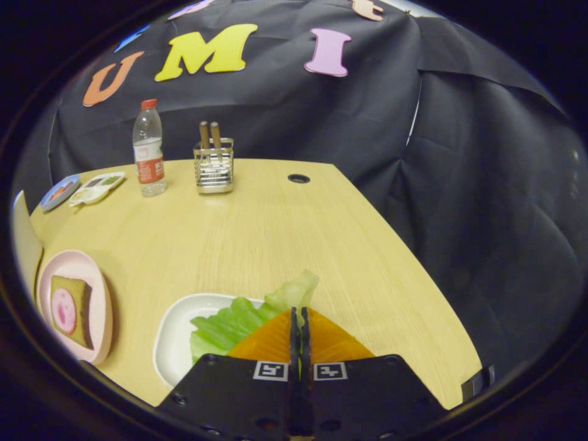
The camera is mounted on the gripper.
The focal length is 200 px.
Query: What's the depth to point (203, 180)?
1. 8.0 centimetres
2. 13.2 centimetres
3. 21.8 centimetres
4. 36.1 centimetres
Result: 4.
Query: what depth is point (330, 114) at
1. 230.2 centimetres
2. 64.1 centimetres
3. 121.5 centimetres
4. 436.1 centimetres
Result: 2.
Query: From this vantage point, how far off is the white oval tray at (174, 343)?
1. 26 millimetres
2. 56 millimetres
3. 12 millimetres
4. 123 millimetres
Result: 4.
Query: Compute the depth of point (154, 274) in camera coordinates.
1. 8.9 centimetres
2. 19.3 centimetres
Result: 2.
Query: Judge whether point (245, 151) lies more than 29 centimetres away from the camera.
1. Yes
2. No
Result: 1.
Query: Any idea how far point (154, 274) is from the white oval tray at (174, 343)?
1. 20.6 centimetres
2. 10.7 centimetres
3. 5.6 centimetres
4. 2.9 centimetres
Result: 2.
